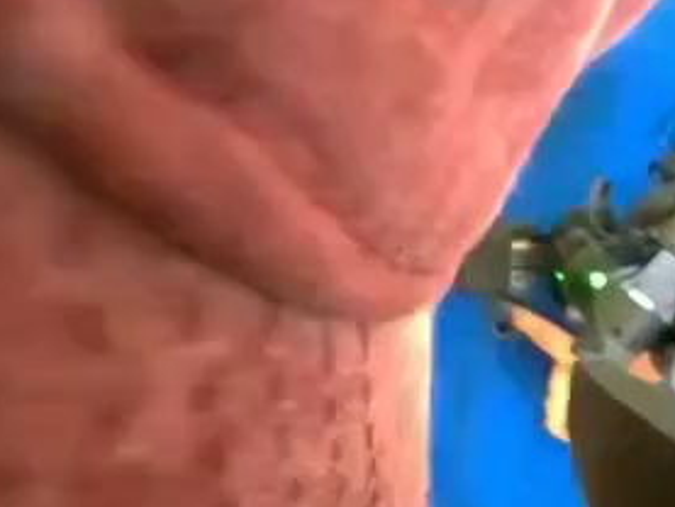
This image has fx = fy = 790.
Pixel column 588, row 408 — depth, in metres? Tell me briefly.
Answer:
The camera depth at pixel column 588, row 408 is 0.101 m.
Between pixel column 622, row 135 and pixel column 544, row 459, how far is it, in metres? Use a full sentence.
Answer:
Measured in 3D, the distance from pixel column 544, row 459 to pixel column 622, row 135 is 0.285 m.
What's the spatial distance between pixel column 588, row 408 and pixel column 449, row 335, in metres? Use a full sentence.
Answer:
The distance from pixel column 588, row 408 to pixel column 449, row 335 is 0.643 m.
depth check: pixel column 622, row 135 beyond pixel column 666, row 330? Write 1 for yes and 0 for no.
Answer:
1
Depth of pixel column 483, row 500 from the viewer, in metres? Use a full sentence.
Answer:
Pixel column 483, row 500 lies at roughly 0.711 m from the camera.
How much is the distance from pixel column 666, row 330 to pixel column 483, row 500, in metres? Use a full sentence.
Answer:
Taking depth into account, pixel column 666, row 330 and pixel column 483, row 500 are 0.276 m apart.
